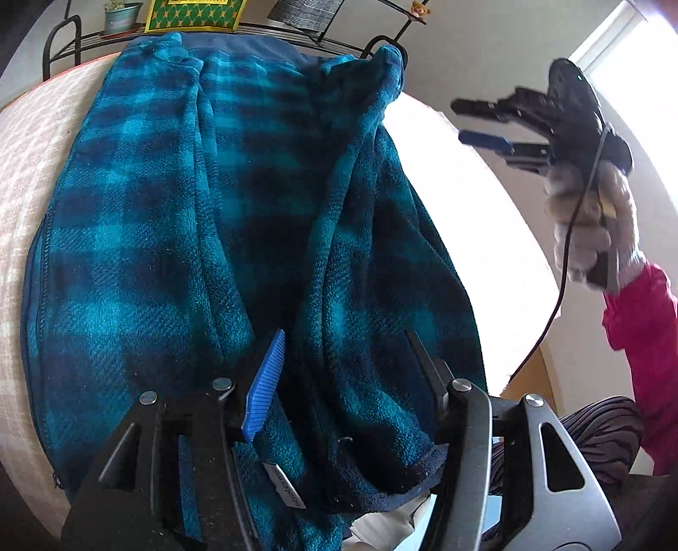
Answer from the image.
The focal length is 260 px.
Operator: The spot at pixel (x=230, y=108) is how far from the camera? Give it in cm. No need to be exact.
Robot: 20 cm
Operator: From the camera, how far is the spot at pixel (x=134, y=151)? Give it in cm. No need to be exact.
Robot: 13 cm
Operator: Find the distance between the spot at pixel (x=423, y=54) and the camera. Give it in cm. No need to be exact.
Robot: 114 cm
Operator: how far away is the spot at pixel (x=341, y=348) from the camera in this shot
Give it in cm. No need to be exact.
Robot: 13 cm
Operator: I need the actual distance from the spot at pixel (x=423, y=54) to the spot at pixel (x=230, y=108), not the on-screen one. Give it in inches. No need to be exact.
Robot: 63 in
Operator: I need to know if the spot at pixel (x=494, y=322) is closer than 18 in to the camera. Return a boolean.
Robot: true
